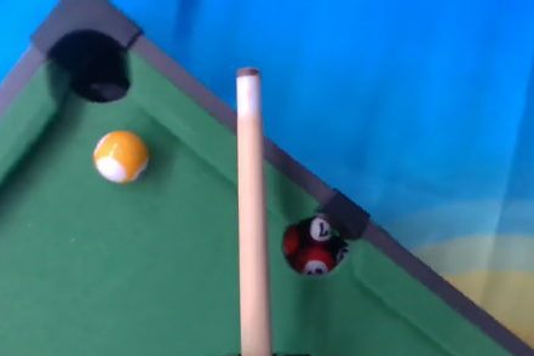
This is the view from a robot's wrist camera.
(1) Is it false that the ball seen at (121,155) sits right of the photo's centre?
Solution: yes
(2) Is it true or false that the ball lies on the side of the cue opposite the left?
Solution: false
